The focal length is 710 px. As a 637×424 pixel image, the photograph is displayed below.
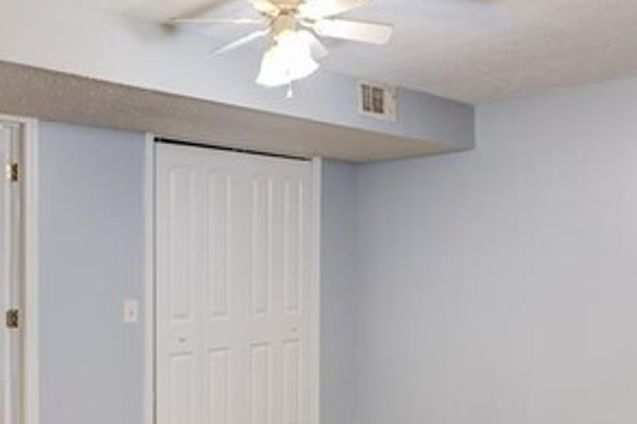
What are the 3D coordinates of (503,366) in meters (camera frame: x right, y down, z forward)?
(1.08, 0.91, 4.09)

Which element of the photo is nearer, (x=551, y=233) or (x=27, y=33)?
(x=27, y=33)

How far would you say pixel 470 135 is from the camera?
4.26 metres

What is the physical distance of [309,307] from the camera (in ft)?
15.5

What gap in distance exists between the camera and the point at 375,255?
4893 mm

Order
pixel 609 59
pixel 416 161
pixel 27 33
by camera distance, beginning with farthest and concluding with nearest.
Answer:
pixel 416 161 > pixel 609 59 > pixel 27 33

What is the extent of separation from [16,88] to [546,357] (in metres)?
2.97

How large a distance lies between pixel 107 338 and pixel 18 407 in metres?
0.54

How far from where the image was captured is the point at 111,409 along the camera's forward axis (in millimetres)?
3677

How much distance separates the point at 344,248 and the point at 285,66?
9.19 feet

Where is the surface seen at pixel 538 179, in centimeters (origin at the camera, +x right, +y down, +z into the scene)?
(123, -17, 399)

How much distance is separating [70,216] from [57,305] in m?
0.45

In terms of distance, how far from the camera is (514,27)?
2865 millimetres

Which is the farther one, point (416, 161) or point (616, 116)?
point (416, 161)

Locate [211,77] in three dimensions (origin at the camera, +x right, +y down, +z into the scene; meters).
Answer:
(-0.45, -0.56, 3.03)

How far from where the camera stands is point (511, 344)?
160 inches

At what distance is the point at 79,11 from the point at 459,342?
9.41 feet

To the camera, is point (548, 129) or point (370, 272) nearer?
point (548, 129)

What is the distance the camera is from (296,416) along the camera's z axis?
4.60 m

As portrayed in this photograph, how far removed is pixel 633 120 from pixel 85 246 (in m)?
2.84

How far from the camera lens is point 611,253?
3.65 m

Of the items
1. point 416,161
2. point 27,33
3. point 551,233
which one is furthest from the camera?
point 416,161

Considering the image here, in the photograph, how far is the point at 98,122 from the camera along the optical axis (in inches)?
140
